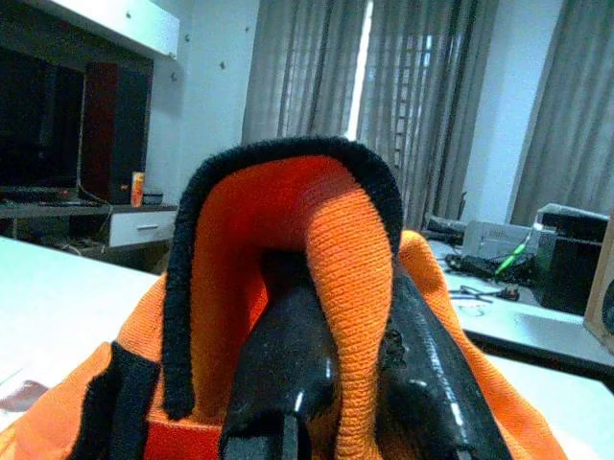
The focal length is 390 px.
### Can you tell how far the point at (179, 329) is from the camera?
7.2 cm

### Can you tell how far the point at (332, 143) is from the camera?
6.2 cm

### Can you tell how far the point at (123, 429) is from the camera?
7.9 cm

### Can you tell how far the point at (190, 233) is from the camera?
6.8 cm

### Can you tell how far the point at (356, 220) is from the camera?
6.4 cm

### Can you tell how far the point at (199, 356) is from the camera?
7.6 cm

